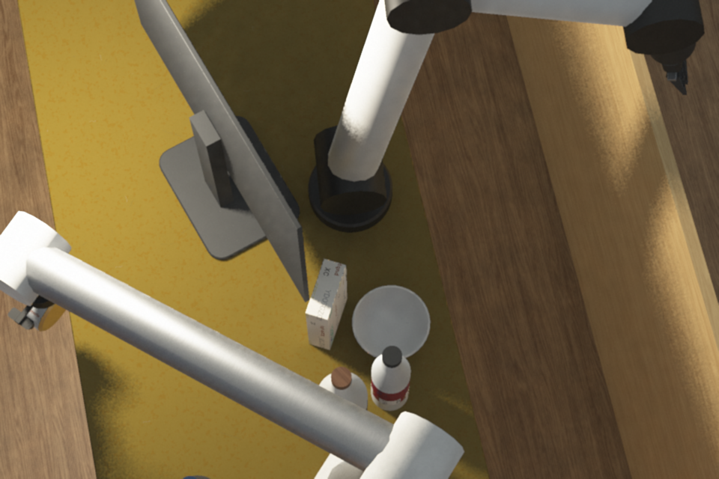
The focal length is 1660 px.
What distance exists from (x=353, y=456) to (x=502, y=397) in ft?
4.328

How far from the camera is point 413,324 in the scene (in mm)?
2699

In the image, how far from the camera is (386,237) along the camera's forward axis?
275.7cm

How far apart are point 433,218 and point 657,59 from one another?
1.136m

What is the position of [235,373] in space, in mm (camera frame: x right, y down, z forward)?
(-157, 169, 2100)

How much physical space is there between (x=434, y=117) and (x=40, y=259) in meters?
1.413

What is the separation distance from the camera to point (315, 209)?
2.740m

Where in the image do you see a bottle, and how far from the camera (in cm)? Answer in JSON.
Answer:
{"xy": [390, 379], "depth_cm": 250.9}

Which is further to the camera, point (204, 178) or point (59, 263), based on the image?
point (204, 178)

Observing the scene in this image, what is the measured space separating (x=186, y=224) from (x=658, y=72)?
1.252m

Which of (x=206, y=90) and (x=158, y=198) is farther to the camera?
(x=158, y=198)

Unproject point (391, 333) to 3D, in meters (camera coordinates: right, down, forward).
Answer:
(0.052, 0.153, 2.699)

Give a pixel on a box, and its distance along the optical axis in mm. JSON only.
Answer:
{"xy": [326, 304], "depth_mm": 2535}

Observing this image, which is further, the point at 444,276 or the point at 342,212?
the point at 444,276

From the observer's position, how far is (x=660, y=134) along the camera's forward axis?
8.378 feet

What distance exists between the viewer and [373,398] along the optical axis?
2652mm

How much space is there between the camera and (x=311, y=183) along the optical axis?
2.751m

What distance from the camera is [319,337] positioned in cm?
263.8

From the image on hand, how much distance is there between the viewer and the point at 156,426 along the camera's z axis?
104.49 inches
